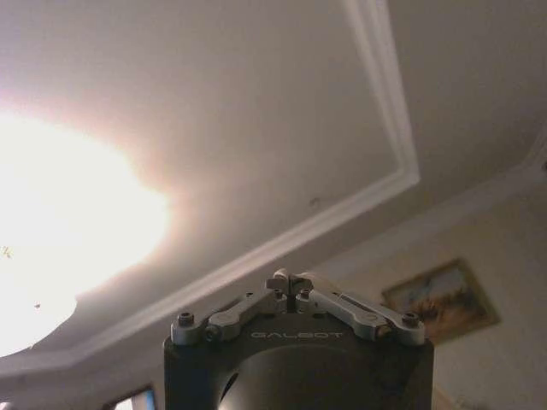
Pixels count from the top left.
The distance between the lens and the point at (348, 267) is 309cm.
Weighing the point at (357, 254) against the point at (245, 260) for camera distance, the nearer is the point at (245, 260).
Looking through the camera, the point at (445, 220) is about 290cm away.
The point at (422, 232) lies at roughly 295cm from the camera.
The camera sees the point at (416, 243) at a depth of 298cm.
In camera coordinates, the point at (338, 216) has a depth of 241cm.
